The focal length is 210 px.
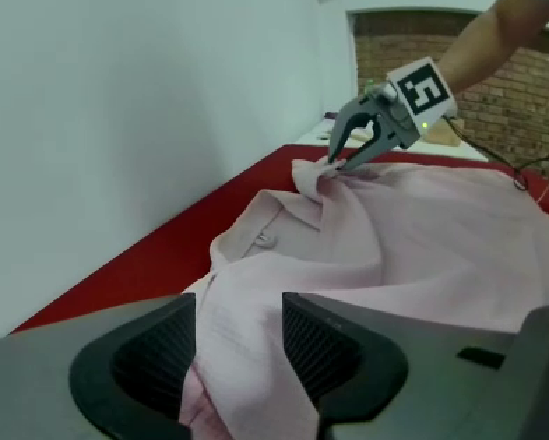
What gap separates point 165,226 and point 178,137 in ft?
0.490

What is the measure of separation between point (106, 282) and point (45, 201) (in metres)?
0.119

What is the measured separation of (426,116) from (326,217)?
18.6 cm

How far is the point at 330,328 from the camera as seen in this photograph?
0.231ft

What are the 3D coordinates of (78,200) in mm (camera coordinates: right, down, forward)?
(-231, -17, 188)

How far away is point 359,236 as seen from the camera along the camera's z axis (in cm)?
19.8

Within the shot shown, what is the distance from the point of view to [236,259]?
22.7 cm

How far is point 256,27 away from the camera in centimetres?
43.2

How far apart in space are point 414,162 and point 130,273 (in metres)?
0.606

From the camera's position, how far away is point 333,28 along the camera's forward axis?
94.3 cm

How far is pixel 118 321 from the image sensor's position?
0.058 m

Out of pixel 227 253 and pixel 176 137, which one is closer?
pixel 227 253

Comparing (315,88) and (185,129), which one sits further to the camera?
(315,88)

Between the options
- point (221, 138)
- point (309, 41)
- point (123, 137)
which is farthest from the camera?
point (309, 41)

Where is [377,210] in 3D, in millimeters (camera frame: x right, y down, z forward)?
(142, -11, 284)

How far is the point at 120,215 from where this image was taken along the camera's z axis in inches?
9.61

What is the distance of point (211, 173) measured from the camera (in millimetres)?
398

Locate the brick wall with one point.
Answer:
(542,105)
